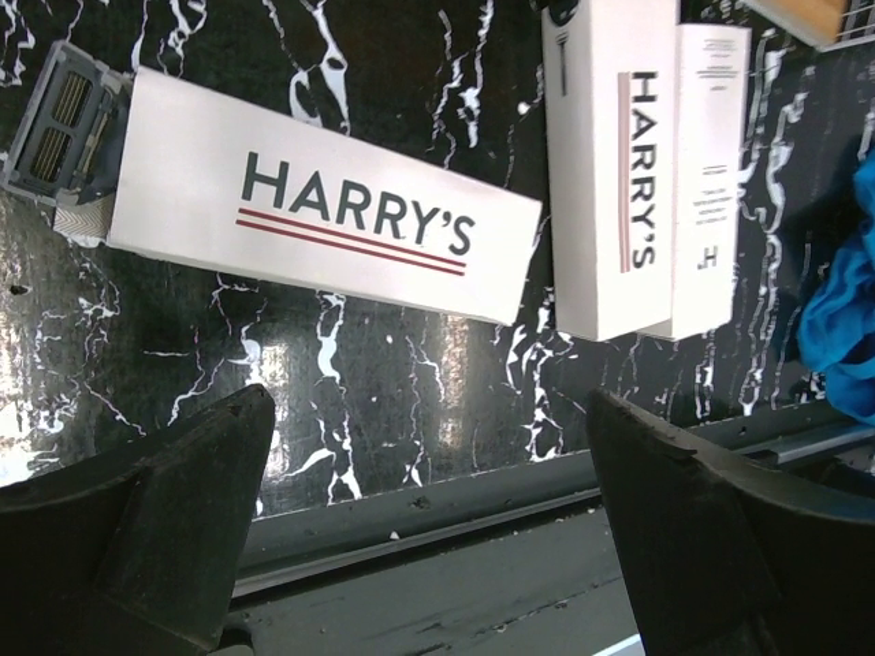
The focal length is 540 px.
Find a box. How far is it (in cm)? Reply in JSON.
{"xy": [609, 48], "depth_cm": 24.1}
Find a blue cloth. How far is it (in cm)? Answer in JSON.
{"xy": [837, 328], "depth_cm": 42.9}
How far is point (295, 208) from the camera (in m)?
0.185
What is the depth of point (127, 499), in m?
0.077
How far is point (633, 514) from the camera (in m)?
0.116
